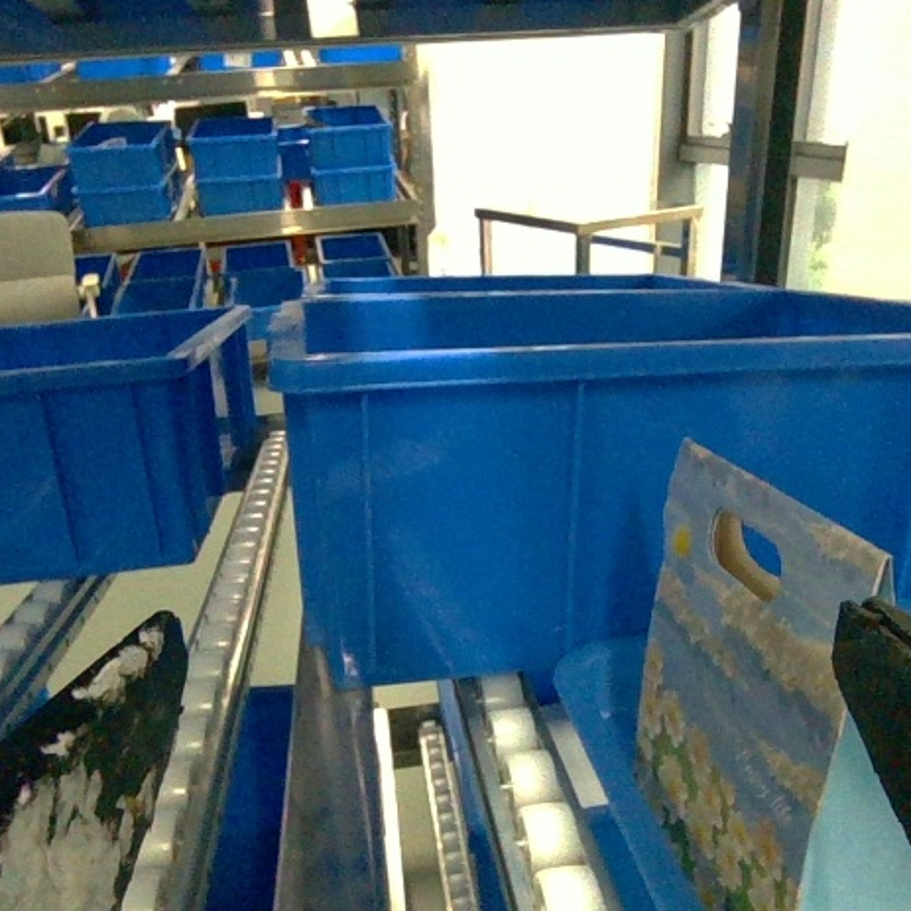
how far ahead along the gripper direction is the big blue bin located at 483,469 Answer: 24.3 centimeters
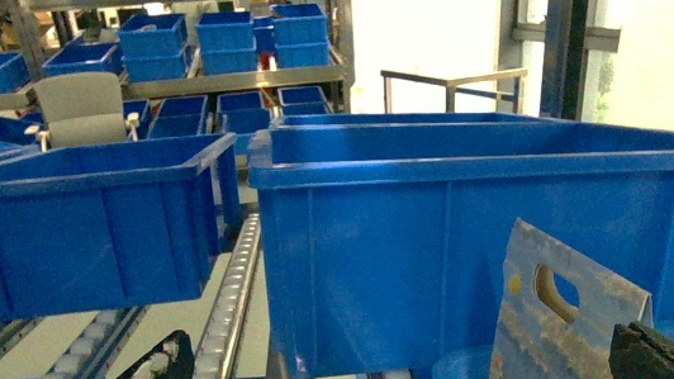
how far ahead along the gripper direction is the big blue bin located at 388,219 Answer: 24.6 centimeters
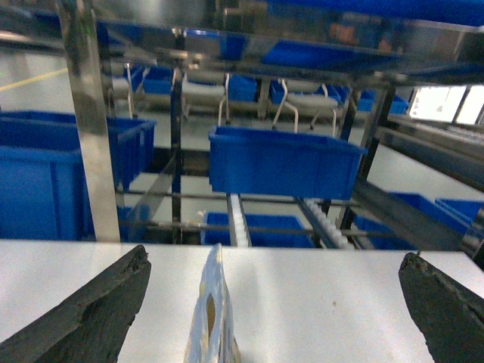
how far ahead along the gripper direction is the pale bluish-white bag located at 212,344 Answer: 4.4 centimeters
